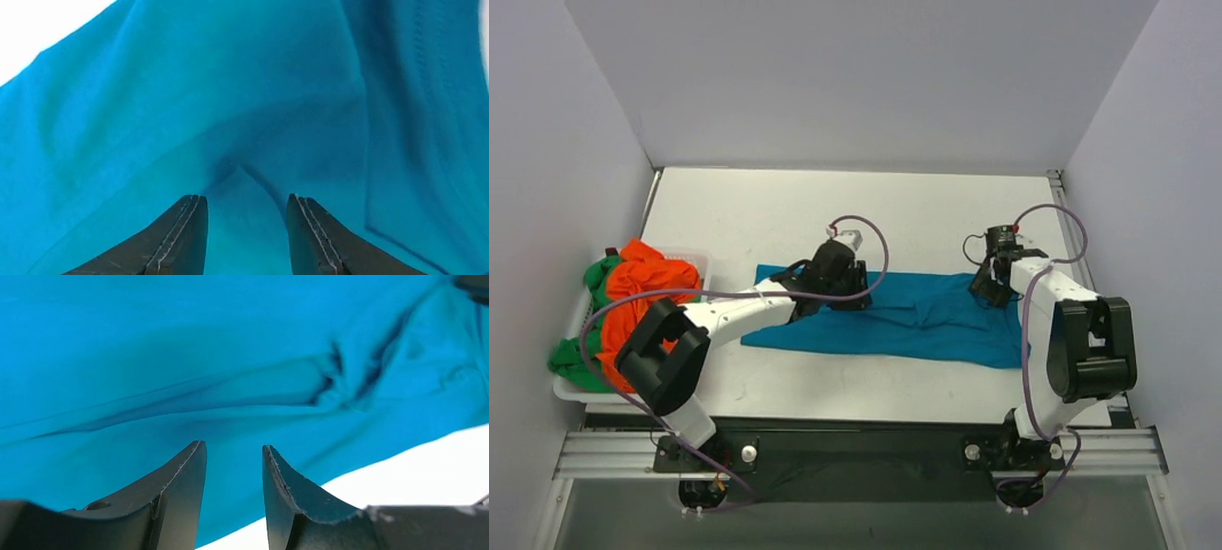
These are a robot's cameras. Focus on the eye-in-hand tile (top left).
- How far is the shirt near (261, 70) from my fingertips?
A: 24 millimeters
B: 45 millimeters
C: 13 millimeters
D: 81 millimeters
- B
